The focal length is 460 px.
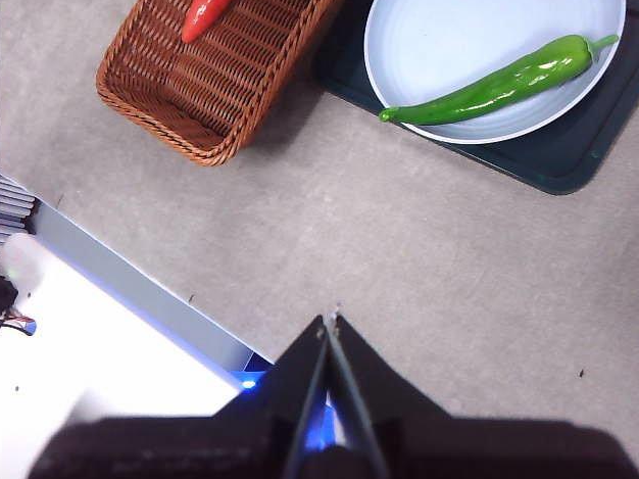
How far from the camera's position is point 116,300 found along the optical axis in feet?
1.755

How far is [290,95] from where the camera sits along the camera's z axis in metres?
0.456

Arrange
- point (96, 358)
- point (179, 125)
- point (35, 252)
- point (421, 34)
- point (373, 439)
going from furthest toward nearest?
point (35, 252) → point (96, 358) → point (179, 125) → point (421, 34) → point (373, 439)

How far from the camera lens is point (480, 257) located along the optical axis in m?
0.370

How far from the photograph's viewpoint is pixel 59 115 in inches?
22.37

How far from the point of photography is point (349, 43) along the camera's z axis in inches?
17.33

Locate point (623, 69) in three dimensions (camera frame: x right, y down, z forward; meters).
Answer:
(0.234, -0.131, 0.351)

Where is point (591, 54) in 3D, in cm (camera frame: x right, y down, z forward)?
(19.8, -13.5, 33.2)

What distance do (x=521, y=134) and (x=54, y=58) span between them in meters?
0.564

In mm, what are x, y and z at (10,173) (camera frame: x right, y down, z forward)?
(-385, -83, 583)

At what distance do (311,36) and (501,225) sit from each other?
0.230 meters

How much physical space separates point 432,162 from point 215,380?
0.309 meters

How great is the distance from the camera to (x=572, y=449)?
0.053 meters

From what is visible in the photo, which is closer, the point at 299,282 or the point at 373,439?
the point at 373,439

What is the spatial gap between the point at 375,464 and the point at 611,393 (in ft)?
1.088

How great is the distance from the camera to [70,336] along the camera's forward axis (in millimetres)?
545

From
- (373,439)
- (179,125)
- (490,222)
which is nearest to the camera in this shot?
(373,439)

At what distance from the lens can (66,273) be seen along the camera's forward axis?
571 millimetres

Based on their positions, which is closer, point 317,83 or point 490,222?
point 490,222

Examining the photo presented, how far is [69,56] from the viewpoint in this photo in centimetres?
57.9

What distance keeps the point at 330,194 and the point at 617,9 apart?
0.856 ft

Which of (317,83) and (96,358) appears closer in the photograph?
(317,83)

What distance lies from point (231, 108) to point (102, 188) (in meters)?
0.181
